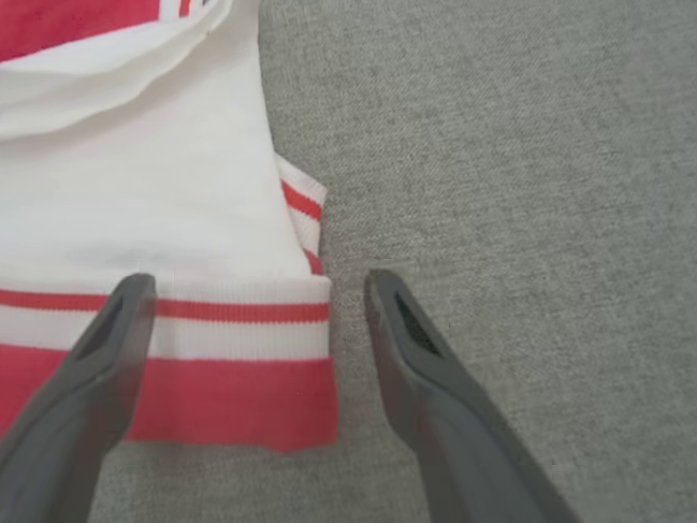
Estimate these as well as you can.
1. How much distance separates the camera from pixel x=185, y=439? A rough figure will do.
11 cm
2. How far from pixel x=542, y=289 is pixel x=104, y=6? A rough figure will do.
16 cm
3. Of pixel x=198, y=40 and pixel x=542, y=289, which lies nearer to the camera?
pixel x=542, y=289
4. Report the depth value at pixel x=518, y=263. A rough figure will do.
12 cm
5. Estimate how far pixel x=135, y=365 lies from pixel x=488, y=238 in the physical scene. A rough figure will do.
8 cm
